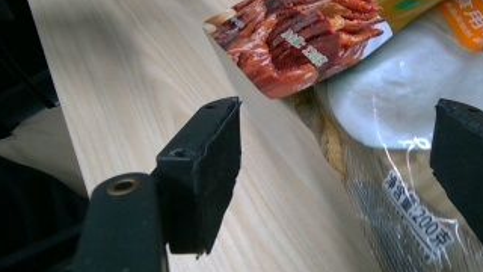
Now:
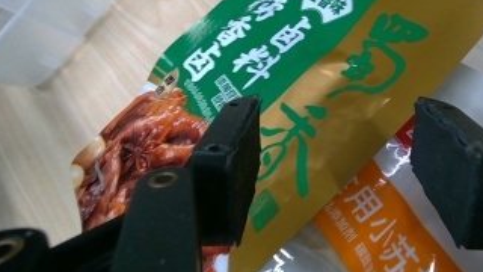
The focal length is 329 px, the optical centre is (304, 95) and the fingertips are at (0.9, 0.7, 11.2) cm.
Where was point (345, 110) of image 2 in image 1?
out of view
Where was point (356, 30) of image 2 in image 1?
out of view
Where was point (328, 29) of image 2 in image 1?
out of view
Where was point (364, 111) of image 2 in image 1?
out of view
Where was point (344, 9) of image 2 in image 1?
out of view
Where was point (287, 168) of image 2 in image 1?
out of view
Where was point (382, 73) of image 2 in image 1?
out of view
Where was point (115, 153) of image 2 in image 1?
[258, 5]
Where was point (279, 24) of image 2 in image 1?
out of view
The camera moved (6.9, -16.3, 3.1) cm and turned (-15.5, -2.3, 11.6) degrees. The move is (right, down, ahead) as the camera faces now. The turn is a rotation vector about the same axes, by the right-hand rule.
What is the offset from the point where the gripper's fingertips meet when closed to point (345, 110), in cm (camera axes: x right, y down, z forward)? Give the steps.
Same point in image 1: out of view, so can't triangulate
Estimated depth ≈ 14.2 cm
Right of the camera = (x - centre x) · depth / focal length = (345 - 304) · 14.2 / 329 = 1.8 cm
Down from the camera = (y - centre y) · depth / focal length = (110 - 95) · 14.2 / 329 = 0.6 cm
From the fingertips = (right, down, depth) - fingertips = (1.8, 0.6, 14.2) - (0.9, 0.7, 11.2) = (0.9, -0.1, 3.0) cm
Would closing now pinch that exact spot? no
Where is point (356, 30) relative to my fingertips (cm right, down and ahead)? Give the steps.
Same point in image 1: out of view, so can't triangulate
Estimated depth ≈ 16.1 cm
Right of the camera = (x - centre x) · depth / focal length = (356 - 304) · 16.1 / 329 = 2.5 cm
Down from the camera = (y - centre y) · depth / focal length = (30 - 95) · 16.1 / 329 = -3.2 cm
From the fingertips = (right, down, depth) - fingertips = (2.5, -3.2, 16.1) - (0.9, 0.7, 11.2) = (1.6, -3.9, 4.9) cm
Would closing now pinch that exact spot? no
